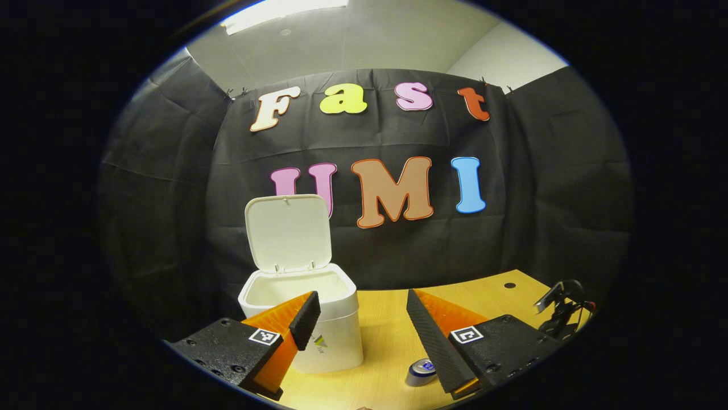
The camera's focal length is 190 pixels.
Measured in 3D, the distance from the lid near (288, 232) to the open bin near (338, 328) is 24.7 cm.
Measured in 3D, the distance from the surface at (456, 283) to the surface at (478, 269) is 18.4 cm.
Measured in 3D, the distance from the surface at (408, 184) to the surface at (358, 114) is 43.1 cm.
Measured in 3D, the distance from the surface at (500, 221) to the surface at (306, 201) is 80.7 cm.
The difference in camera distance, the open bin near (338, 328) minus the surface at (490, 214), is -42.6 cm.
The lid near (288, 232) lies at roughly 36.8 cm from the camera.
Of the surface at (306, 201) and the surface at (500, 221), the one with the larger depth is the surface at (500, 221).
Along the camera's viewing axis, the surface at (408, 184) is 70.0 cm out.
